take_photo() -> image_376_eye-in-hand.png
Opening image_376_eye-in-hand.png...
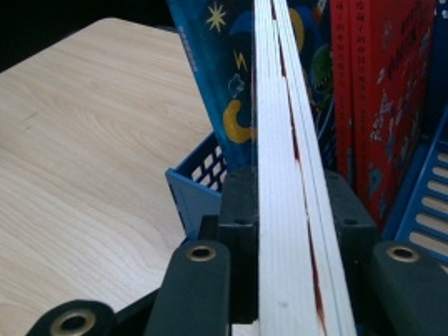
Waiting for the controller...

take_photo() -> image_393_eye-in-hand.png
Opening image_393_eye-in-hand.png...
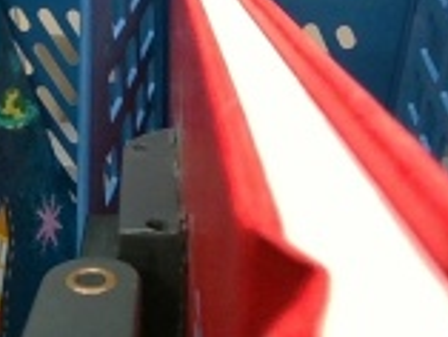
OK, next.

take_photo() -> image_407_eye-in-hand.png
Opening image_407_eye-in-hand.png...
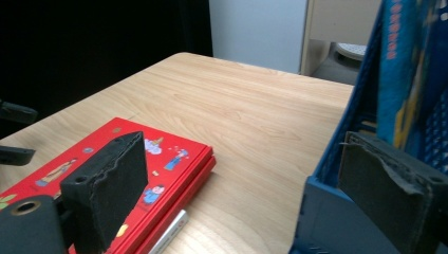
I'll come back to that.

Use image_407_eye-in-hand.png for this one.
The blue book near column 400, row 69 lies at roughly 4.5 in from the camera.
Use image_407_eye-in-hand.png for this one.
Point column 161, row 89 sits 18.5 in from the camera.
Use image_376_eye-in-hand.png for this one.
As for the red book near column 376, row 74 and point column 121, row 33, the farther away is point column 121, row 33.
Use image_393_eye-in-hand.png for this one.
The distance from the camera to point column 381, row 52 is 8.3 in.
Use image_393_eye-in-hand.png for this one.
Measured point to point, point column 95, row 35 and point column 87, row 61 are 0.3 in apart.
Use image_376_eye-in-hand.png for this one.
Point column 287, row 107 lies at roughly 4.3 in from the camera.
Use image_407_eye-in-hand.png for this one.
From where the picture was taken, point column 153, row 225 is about 8.0 in away.
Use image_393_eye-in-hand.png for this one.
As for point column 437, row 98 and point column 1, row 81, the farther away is point column 1, row 81.
